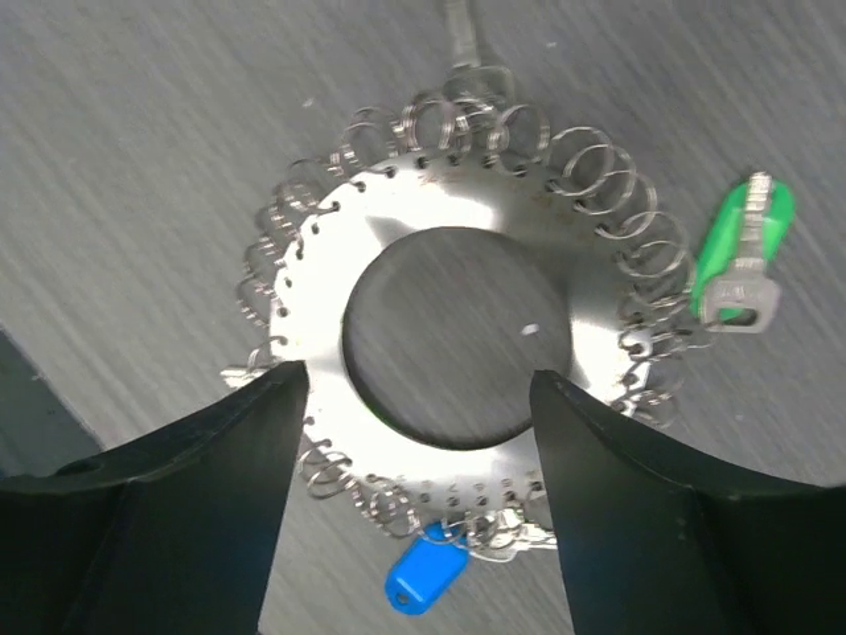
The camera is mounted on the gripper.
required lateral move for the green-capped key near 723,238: Right
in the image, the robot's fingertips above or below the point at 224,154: Below
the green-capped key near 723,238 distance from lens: 168mm
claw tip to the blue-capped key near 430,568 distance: 109mm
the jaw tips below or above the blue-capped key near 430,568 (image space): Above
